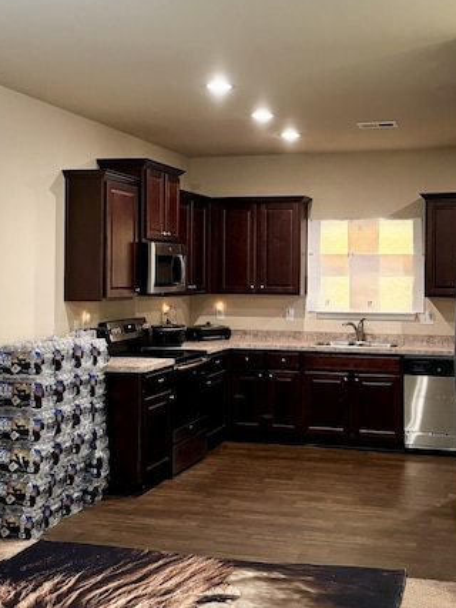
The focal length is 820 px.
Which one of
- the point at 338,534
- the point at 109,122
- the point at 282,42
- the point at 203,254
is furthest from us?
the point at 203,254

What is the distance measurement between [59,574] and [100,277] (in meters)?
2.26

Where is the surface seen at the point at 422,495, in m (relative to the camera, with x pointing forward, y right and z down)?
(5.90, 1.40, 1.37)

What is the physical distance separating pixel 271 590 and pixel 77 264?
2855mm

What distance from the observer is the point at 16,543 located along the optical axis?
16.3ft

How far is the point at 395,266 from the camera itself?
7936 mm

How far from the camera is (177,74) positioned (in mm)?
4866

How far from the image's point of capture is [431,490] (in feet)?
19.9

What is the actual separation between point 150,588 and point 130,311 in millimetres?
3332

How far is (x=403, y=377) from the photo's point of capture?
285 inches

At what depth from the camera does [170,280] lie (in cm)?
707

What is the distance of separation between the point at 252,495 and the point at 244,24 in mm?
3388

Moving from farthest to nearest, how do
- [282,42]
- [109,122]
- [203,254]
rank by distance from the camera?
[203,254] > [109,122] > [282,42]

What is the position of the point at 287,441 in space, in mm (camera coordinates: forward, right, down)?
(7677, 554, 1269)

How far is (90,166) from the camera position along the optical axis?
6.39 metres

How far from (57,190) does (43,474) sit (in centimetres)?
203

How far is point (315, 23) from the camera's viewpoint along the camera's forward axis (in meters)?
3.80

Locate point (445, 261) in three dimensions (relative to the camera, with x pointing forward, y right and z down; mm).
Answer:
(7401, 1987, -387)

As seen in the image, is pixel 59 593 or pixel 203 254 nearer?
pixel 59 593

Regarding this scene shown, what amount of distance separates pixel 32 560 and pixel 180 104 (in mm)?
3113

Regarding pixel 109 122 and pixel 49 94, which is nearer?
pixel 49 94

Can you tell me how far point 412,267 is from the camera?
7883 mm
